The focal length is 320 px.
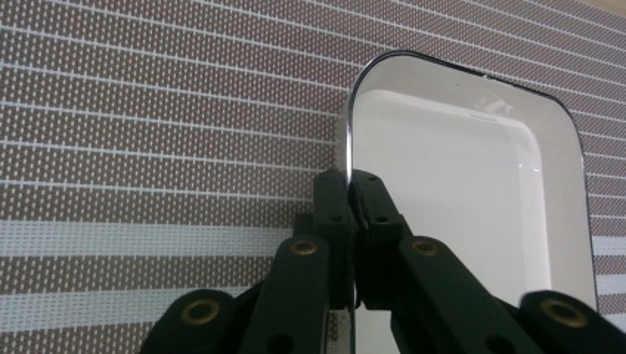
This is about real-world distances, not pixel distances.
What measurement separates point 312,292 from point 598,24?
274mm

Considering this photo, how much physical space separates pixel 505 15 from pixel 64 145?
22.5 cm

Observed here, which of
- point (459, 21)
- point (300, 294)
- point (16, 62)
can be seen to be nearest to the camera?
point (300, 294)

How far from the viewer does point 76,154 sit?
108 millimetres

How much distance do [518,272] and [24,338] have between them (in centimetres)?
21.1

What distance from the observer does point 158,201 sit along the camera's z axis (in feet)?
0.378

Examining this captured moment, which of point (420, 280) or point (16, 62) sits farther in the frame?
point (16, 62)

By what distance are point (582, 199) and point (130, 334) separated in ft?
0.728

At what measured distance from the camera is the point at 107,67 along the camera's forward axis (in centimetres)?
11.4

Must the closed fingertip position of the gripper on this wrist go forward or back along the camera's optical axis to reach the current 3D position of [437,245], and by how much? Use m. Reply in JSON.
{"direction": "back", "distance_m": 0.040}

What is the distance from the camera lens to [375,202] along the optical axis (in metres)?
0.086

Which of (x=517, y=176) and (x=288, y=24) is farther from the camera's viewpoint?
(x=517, y=176)

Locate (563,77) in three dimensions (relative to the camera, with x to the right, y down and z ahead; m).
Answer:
(0.153, -0.062, 0.195)

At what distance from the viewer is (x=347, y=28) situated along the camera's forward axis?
0.148 m

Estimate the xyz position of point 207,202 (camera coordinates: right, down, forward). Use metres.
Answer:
(-0.040, 0.010, 0.121)

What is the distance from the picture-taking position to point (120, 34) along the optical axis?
4.58 inches

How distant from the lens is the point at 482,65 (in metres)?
0.174

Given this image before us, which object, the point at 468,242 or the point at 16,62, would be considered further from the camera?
the point at 468,242

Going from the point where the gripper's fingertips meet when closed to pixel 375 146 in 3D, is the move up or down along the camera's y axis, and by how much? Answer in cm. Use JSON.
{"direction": "up", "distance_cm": 2.1}

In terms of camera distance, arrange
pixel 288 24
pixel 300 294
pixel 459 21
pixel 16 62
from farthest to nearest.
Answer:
pixel 459 21
pixel 288 24
pixel 16 62
pixel 300 294

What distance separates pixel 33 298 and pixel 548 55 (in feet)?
0.897

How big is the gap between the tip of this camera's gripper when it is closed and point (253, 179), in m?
0.037

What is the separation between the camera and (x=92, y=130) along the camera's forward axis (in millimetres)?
110

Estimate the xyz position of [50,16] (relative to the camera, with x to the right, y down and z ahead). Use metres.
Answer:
(-0.091, -0.055, 0.110)

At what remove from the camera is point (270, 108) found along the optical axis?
0.434 ft

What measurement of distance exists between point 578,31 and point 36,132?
0.953ft

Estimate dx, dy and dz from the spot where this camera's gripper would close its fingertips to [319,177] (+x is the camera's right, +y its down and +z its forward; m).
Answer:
(-0.008, -0.007, -0.009)
